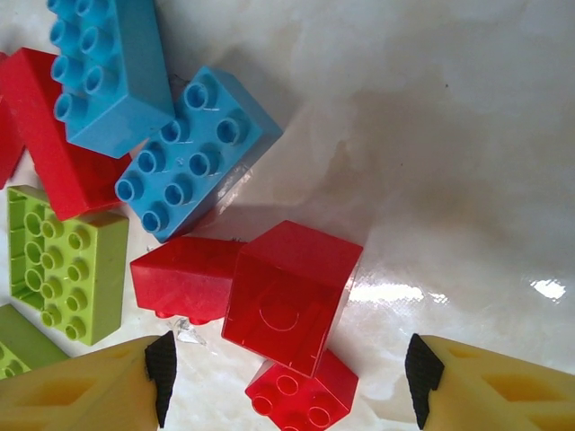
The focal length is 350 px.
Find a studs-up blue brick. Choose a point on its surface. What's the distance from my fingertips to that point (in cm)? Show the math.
Where the fingertips would meet: pixel (290, 352), depth ≈ 9.3 cm
Studs-up blue brick: pixel (114, 101), depth ≈ 10.6 cm
Ahead = object depth - fingertip depth = 10.6 - 9.3 = 1.3 cm
Right of the fingertips ≈ -5.3 cm
Down from the fingertips ≈ -7.1 cm
Distance = √(ahead² + right² + down²) = √(1.3² + (-5.3)² + (-7.1)²) = 9.0 cm
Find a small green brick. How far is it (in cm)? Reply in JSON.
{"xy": [66, 264], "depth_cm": 16.5}
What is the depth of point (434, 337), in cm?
8.6
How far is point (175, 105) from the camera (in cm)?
12.7
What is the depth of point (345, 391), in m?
0.13
